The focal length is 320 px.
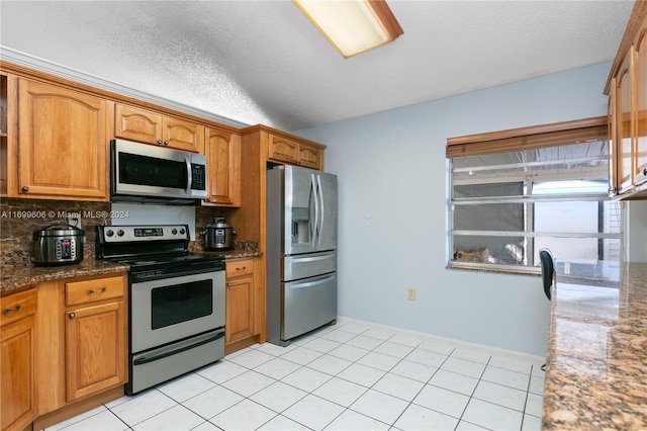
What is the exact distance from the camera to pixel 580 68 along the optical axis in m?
2.44

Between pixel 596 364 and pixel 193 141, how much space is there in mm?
2903

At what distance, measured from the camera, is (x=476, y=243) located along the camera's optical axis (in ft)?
10.6

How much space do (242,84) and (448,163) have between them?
204cm

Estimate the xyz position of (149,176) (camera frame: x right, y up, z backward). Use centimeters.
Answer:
(-134, 30, -243)

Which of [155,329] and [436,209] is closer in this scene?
[155,329]

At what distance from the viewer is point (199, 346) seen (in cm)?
244

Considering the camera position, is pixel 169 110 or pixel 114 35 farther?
pixel 169 110

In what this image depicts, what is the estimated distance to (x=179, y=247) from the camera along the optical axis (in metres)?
2.86

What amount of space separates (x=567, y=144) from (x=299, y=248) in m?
2.42

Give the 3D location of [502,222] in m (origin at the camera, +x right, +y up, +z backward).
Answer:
(1.71, -0.06, -3.02)

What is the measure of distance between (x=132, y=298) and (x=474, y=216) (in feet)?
9.81

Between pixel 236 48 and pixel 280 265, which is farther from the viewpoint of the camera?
pixel 280 265

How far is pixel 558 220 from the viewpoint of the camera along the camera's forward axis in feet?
8.91

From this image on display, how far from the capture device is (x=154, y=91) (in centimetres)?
283

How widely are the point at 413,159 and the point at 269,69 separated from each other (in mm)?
1620

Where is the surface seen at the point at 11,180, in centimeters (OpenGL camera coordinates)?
(-185, 21, -188)

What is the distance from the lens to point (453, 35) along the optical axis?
6.80ft

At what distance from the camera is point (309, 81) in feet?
8.96

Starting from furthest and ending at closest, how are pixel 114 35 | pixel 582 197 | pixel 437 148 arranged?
pixel 437 148, pixel 582 197, pixel 114 35

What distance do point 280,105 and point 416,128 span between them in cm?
140

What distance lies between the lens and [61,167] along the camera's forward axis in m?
2.05

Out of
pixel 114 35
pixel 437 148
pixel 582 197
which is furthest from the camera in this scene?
pixel 437 148
